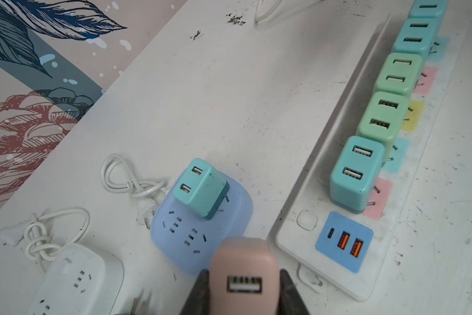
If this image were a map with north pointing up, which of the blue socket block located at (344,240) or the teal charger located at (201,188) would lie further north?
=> The teal charger.
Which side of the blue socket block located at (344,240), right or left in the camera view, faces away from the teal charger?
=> Right.
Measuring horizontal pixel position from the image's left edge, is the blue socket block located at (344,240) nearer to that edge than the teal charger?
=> No.
